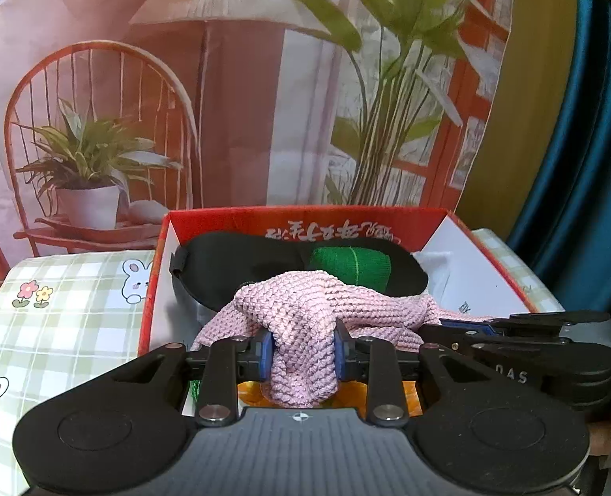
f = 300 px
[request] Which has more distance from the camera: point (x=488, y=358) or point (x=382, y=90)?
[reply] point (x=382, y=90)
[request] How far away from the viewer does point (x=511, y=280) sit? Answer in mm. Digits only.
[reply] 229
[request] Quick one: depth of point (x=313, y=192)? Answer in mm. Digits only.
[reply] 494
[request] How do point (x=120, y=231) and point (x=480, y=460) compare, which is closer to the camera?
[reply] point (x=480, y=460)
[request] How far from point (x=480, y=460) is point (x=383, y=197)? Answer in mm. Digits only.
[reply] 507
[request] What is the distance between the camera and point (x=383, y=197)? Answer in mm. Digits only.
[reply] 516
